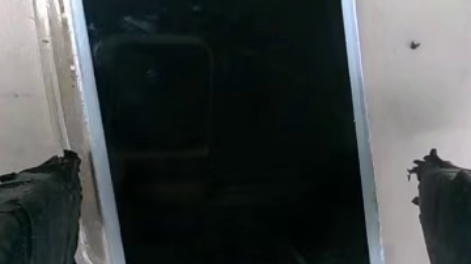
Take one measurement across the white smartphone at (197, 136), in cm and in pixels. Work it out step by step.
Real span ≈ 5.5 cm
Edge pixels: (89, 149), (365, 117)
Span in pixels = √((365 − 89)² + (149 − 117)²) = 278 px
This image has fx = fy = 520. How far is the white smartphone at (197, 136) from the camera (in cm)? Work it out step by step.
Depth = focal length × real span / span in pixels = 520 × 5.5 / 278 = 10.3 cm
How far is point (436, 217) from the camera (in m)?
0.09
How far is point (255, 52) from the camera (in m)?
0.10
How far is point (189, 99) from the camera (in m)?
0.10
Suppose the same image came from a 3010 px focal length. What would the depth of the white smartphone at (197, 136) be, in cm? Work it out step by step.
Depth = focal length × real span / span in pixels = 3010 × 5.5 / 278 = 59.6 cm
